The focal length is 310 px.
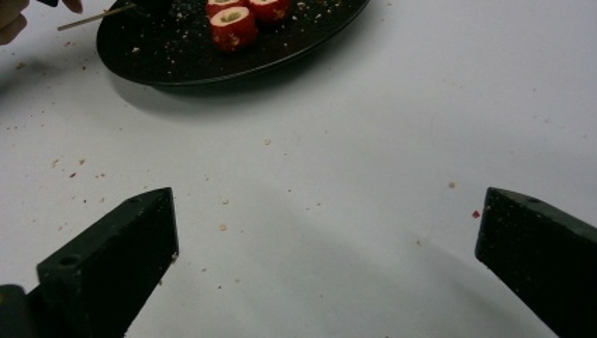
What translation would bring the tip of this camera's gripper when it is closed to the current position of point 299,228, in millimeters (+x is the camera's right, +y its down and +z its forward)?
(-8, 19, 20)

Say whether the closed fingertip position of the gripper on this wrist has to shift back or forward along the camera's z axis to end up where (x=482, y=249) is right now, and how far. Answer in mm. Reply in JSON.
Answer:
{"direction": "back", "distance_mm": 26}

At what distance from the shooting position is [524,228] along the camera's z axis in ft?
0.24

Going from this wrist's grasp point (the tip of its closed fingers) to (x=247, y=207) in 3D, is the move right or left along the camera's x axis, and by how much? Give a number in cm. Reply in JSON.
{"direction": "left", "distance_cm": 3.3}

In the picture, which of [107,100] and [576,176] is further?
[107,100]

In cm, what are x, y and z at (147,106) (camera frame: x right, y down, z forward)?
(-10.0, -4.1, 20.2)

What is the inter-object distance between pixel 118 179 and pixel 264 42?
12.1cm

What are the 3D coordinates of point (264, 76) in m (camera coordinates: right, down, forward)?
(-0.022, -0.059, 0.198)

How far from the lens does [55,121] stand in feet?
0.69

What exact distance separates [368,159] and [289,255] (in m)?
0.06

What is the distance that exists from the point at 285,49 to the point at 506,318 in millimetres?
160

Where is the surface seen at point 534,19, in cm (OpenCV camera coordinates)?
(14.4, -9.1, 18.5)

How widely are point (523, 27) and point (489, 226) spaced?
0.16 meters

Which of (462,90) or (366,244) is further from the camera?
(462,90)

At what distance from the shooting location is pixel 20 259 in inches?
5.84

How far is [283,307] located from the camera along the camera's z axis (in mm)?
115

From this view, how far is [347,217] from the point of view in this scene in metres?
0.13

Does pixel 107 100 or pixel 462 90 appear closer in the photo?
pixel 462 90

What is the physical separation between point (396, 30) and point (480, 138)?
0.328ft

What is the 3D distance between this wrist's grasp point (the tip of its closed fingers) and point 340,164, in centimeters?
3.9

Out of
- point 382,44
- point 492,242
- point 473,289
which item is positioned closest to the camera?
point 492,242

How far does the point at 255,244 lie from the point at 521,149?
0.411ft

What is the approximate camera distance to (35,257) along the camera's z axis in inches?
5.80

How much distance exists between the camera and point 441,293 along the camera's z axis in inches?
4.27

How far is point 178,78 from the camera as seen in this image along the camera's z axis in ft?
0.58

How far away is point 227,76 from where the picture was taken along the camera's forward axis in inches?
6.54

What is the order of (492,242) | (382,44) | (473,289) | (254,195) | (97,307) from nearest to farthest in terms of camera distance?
(97,307) < (492,242) < (473,289) < (254,195) < (382,44)
